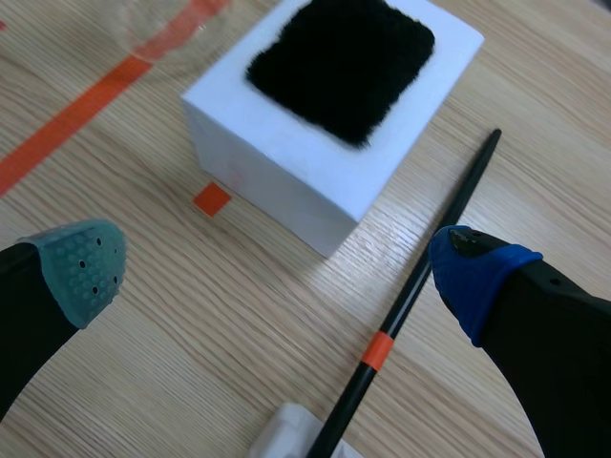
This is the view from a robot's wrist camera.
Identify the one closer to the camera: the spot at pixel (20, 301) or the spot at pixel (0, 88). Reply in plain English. Closer: the spot at pixel (20, 301)
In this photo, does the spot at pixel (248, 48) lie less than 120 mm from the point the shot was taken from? no
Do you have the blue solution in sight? no
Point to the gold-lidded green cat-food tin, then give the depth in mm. I can't tell, because I don't see any gold-lidded green cat-food tin.
